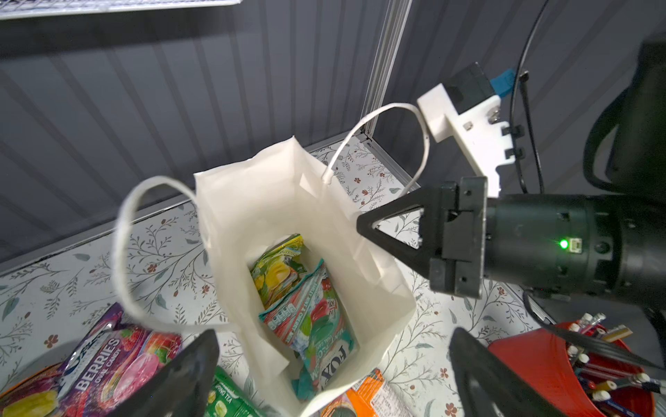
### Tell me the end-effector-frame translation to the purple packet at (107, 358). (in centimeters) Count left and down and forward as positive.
+28.4, +20.2, +12.7

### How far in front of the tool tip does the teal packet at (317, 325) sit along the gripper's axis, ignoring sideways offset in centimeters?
16.4

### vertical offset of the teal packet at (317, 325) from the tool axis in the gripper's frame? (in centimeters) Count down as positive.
+19.5

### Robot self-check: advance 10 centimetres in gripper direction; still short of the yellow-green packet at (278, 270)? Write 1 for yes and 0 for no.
1

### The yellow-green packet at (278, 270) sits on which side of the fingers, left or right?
left

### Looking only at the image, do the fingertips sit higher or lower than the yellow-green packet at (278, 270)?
lower

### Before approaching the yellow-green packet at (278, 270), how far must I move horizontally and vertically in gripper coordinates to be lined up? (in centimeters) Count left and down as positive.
+8.9, +17.5

